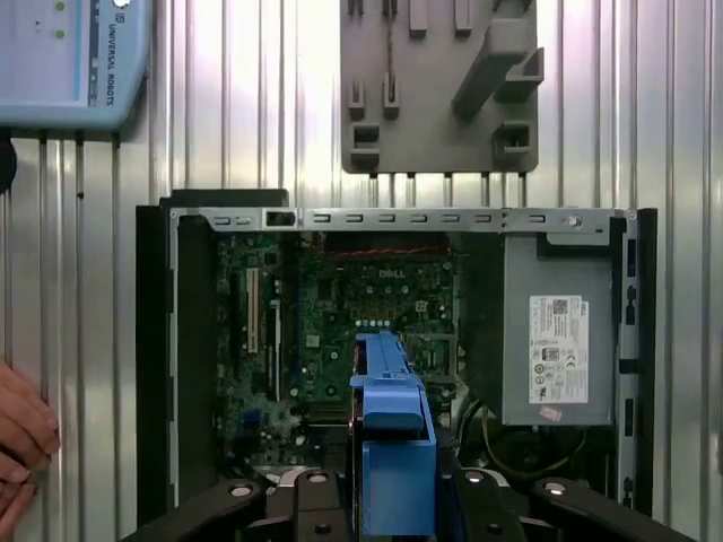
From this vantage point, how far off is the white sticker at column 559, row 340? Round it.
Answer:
approximately 32 cm
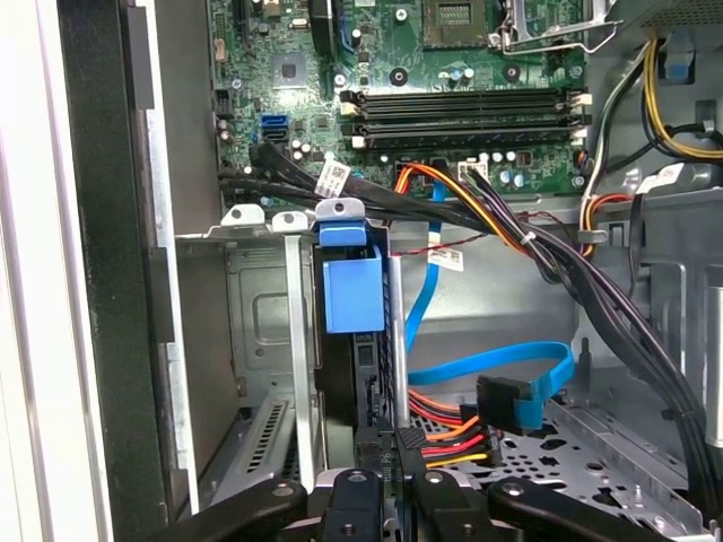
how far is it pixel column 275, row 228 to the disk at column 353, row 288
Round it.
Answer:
approximately 3 cm
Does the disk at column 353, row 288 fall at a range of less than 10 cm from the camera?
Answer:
no
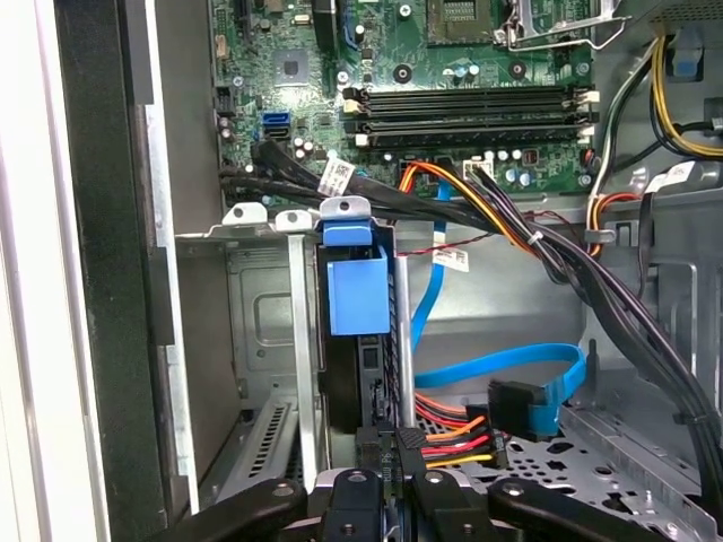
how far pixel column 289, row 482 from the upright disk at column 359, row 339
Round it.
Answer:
approximately 6 cm
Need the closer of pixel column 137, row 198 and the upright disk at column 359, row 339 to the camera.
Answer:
pixel column 137, row 198
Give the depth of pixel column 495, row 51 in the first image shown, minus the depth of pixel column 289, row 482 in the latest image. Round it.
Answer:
22 cm
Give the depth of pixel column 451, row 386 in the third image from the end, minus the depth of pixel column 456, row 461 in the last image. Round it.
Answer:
29 cm
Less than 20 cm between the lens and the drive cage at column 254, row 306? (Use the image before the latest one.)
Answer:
no
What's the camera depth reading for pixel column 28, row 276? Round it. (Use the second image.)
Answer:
approximately 31 cm
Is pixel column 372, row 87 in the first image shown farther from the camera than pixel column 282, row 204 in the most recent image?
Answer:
yes
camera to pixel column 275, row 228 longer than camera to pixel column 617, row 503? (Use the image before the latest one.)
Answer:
no
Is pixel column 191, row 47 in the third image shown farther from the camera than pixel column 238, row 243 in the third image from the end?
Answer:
no
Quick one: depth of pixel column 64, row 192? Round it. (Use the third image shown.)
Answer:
approximately 13 cm
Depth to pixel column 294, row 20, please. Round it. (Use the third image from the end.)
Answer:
approximately 48 cm
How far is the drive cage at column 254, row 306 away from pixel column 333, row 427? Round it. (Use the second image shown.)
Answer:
approximately 16 cm
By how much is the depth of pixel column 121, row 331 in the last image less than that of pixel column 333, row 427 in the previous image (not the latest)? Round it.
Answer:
3 cm
